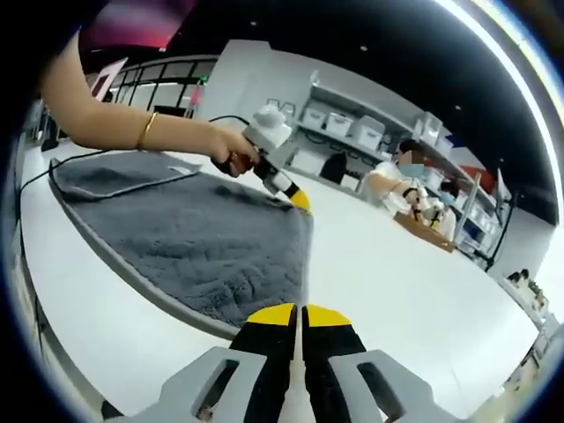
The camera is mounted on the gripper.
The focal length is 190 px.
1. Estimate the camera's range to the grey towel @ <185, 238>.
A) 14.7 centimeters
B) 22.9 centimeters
A
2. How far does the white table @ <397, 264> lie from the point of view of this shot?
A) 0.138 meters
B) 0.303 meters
B
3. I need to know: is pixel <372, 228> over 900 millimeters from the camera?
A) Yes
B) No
B
